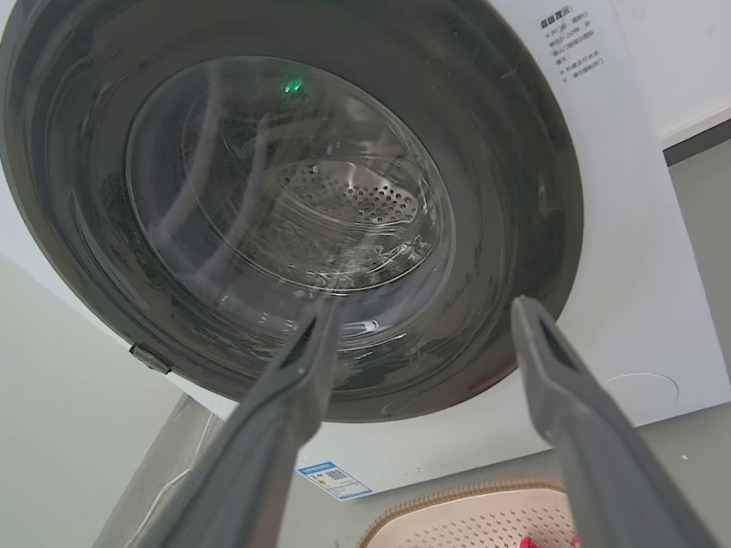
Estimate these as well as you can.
Question: farther from camera: the basket at <467, 522> than the spot at <252, 126>?
Answer: Yes.

Question: farther from camera: the spot at <470, 3> than the spot at <600, 237>?
Answer: No.

Question: farther from camera: the spot at <695, 169> than the spot at <109, 416>?
Answer: No.

Question: farther from camera: the spot at <363, 3> than the spot at <263, 104>?
Answer: No.

Question: Estimate, in the real 3D scene, the distance from the spot at <695, 169> to the basket at <467, 522>. Measure in cm.
Answer: 84.9

Question: What is the distance between the spot at <600, 237> and the spot at <470, 3>, measured point to point in cm?
Answer: 23.0

